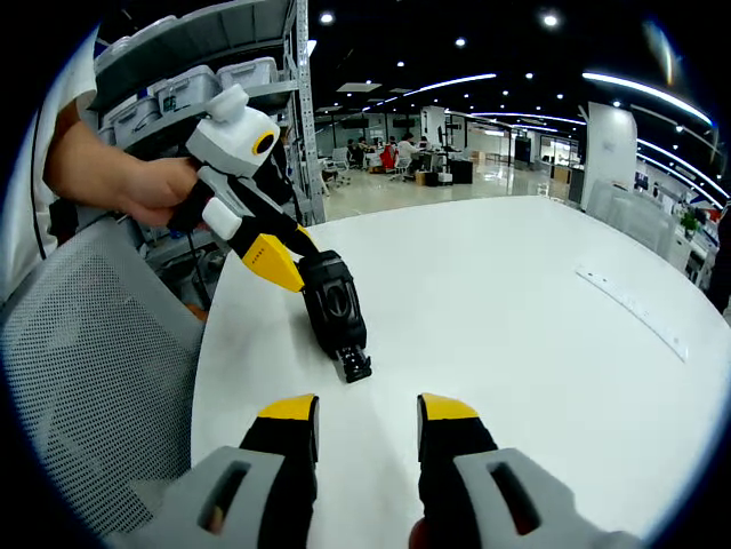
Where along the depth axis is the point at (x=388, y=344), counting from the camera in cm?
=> Around 23.3 centimeters.
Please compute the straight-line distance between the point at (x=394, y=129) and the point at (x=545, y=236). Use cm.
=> Around 611.2 centimeters.
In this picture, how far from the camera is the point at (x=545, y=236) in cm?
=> Around 44.1 centimeters.
